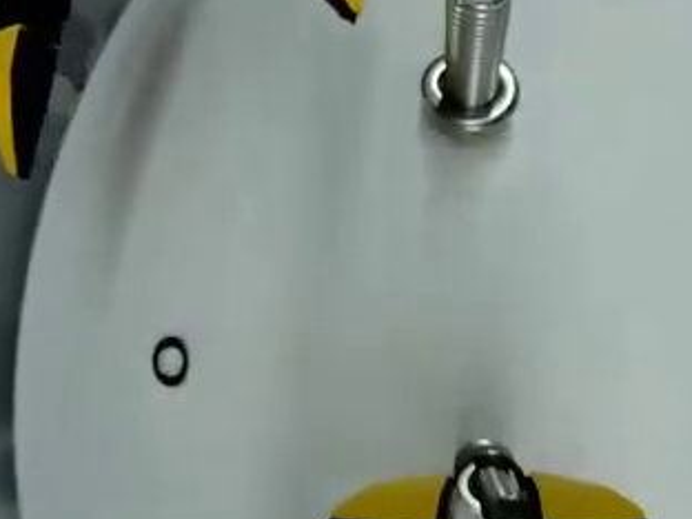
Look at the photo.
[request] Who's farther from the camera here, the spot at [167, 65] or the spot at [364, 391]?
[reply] The spot at [167, 65].
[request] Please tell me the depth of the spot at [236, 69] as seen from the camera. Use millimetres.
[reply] Approx. 208 mm.
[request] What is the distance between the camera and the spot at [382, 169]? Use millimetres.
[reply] Approx. 178 mm.
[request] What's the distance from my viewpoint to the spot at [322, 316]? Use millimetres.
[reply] Approx. 167 mm.
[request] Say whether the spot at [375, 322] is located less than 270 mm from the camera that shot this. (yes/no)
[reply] Yes.
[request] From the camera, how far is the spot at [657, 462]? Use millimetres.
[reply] Approx. 127 mm.
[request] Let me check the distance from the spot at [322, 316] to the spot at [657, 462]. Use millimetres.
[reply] Approx. 131 mm.
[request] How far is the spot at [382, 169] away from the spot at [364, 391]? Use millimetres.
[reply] Approx. 82 mm.
